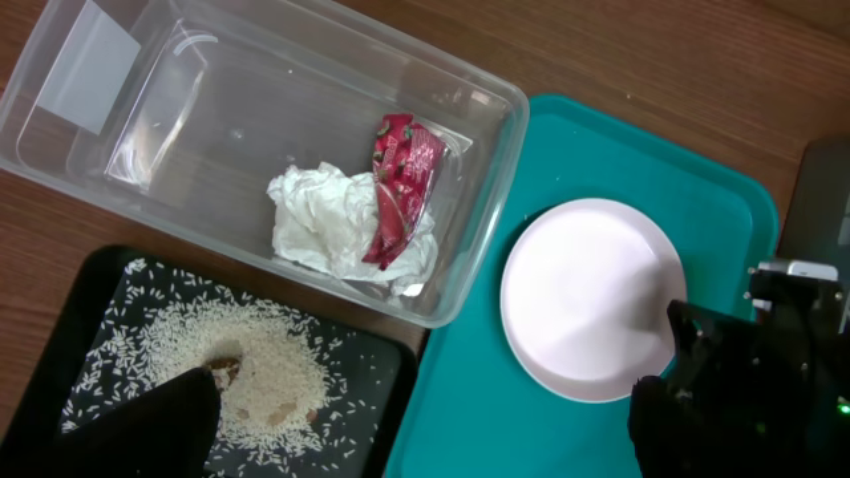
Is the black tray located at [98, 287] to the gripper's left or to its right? left
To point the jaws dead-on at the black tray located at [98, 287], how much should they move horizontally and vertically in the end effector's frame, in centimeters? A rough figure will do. left by 27 and down by 12
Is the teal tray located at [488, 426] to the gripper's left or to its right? right
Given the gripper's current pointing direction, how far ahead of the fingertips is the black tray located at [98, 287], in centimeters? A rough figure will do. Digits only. 23
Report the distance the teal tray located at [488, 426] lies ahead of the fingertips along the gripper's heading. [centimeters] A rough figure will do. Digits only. 21
